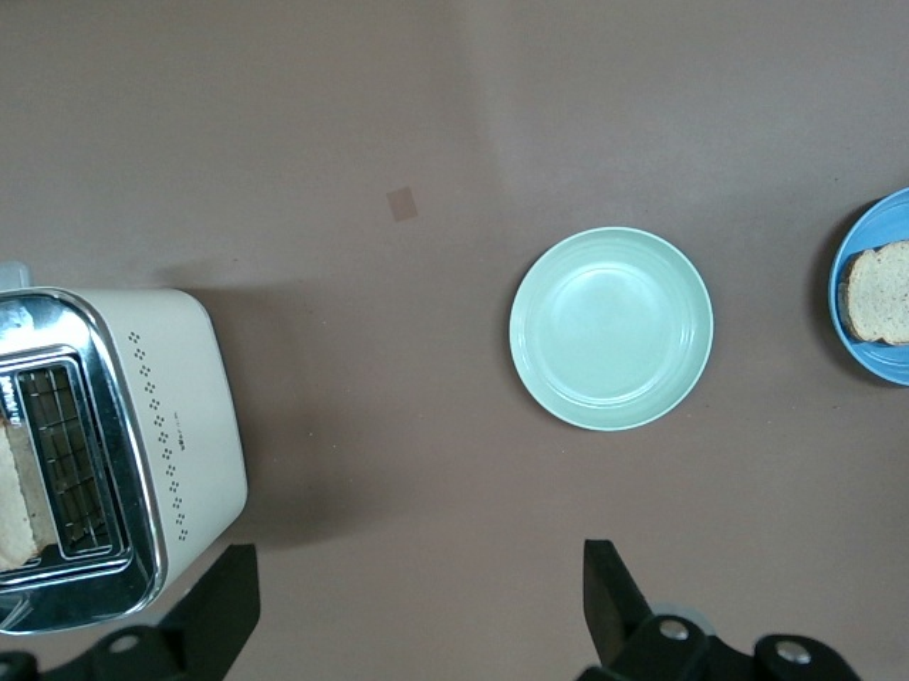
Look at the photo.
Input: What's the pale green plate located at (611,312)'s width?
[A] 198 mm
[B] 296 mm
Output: A
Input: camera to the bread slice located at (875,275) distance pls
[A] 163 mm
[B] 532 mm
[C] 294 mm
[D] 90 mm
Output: B
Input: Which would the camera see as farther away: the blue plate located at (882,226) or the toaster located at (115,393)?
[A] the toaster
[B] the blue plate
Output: B
